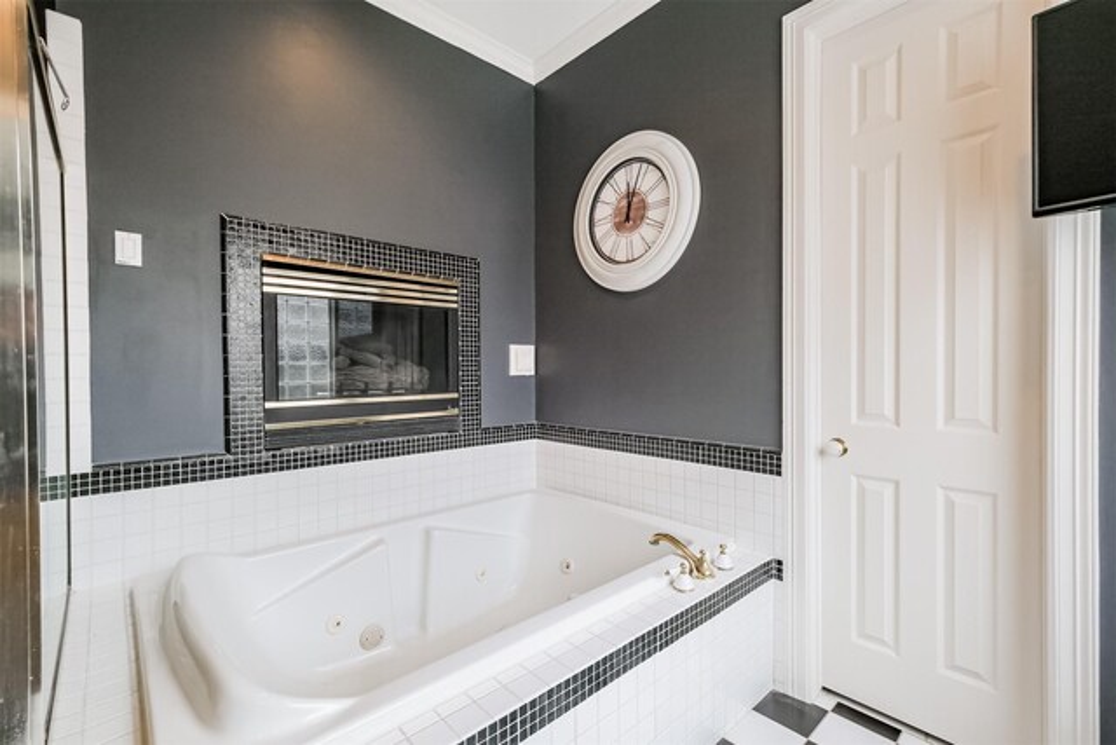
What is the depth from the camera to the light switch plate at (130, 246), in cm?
156.3
